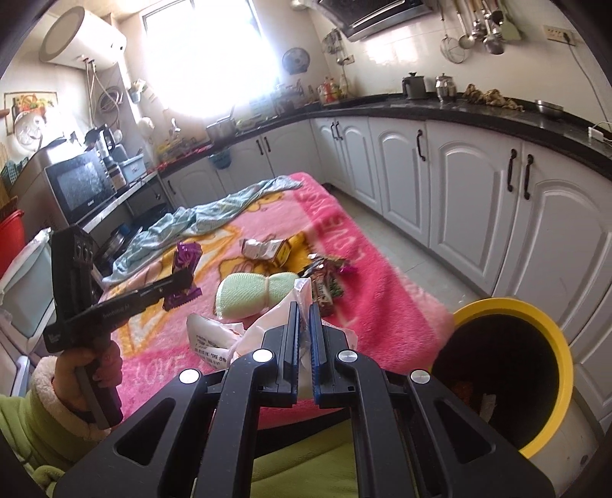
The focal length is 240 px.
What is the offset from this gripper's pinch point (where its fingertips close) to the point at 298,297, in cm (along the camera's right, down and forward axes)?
(-0.4, -1.2, -0.3)

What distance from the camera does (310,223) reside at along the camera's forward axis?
0.53 m

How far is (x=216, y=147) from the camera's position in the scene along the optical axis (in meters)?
1.59

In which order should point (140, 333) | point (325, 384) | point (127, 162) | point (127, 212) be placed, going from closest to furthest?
point (325, 384) < point (140, 333) < point (127, 162) < point (127, 212)

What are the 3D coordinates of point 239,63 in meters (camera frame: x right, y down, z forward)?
(-0.632, -1.832, 1.673)

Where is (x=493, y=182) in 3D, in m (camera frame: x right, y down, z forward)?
(0.572, -0.208, 0.514)

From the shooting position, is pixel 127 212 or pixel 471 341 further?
pixel 127 212

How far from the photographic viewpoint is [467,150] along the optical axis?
0.56m

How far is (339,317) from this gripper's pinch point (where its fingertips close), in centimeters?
19.5

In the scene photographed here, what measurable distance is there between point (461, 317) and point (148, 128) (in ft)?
7.87

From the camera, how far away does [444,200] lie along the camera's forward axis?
30.65 inches

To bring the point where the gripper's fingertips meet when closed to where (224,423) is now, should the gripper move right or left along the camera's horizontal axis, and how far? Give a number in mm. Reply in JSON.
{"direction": "left", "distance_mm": 23}

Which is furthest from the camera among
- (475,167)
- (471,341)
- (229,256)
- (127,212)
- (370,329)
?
(127,212)

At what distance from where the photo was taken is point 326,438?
0.700 feet

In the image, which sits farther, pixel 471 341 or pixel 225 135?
pixel 225 135

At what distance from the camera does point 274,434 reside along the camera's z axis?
22.9 cm

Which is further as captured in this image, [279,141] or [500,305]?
[279,141]

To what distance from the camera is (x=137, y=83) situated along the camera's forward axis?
4.131 ft

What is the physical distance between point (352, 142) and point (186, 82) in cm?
174.1

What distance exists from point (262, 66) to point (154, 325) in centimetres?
240.9

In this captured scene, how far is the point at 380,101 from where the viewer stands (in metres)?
1.25

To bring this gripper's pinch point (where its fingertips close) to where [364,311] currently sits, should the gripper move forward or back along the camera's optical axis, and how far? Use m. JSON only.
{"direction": "forward", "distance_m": 0.167}

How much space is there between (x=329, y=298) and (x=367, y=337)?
0.266 feet

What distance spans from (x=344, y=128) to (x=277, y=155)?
2.161ft

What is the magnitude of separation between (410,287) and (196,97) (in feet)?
7.76

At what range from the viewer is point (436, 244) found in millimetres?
945

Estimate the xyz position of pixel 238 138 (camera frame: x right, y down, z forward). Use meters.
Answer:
(-0.510, -0.870, 1.613)
